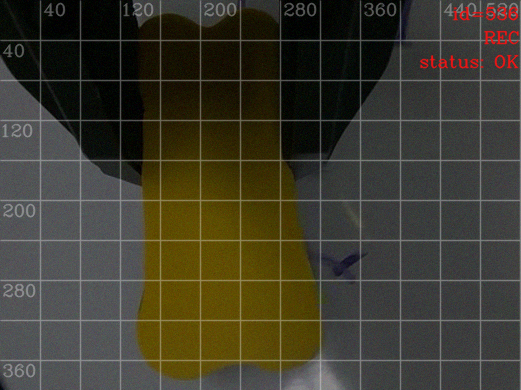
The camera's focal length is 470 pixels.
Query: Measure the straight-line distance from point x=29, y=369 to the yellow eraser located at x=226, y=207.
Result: 7 centimetres
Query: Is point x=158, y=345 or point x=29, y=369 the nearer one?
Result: point x=158, y=345
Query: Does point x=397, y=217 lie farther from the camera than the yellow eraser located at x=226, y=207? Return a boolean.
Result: true
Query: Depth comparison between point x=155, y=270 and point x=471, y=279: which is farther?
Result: point x=471, y=279
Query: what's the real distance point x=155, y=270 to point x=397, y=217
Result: 6 centimetres
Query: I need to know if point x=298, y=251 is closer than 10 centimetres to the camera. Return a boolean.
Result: true
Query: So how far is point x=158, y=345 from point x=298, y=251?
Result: 3 centimetres
